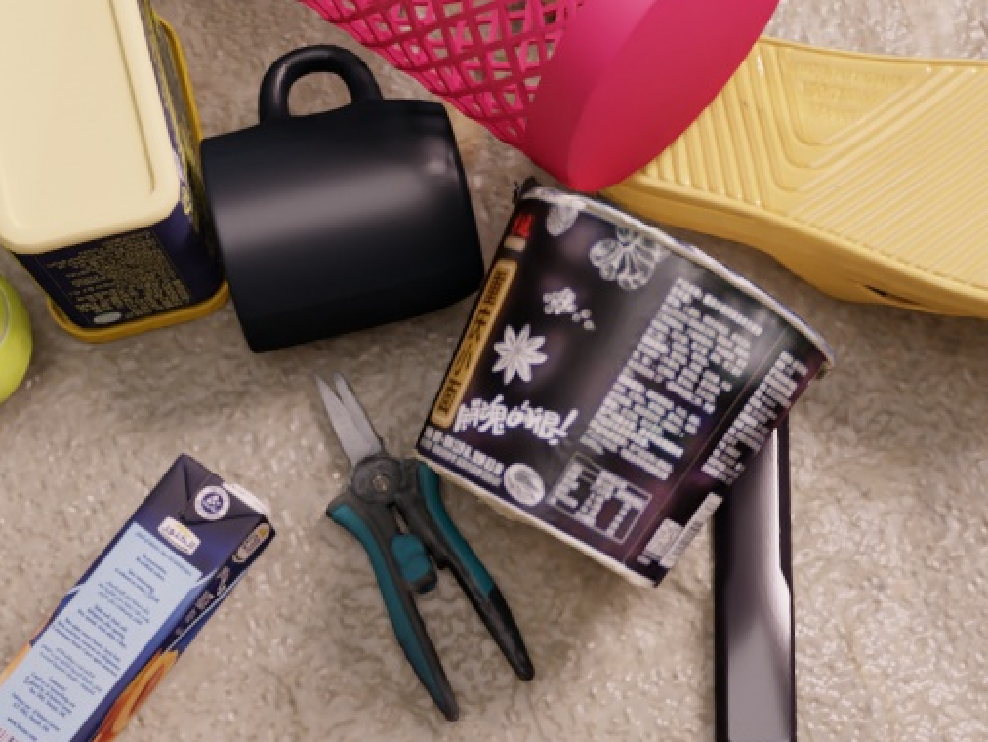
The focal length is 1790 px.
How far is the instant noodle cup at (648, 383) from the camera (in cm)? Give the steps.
Edges: (514, 199), (829, 365)
Real span ~ 13.1 cm
Span in pixels = sqrt((829 - 514)**2 + (365 - 199)**2) = 356 px
Depth = focal length * real span / span in pixels = 1790 * 13.1 / 356 = 65.9 cm
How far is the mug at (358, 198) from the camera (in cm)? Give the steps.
Edges: (304, 46), (370, 327)
Real span ~ 11.3 cm
Span in pixels = sqrt((370 - 304)**2 + (327 - 46)**2) = 289 px
Depth = focal length * real span / span in pixels = 1790 * 11.3 / 289 = 70.0 cm
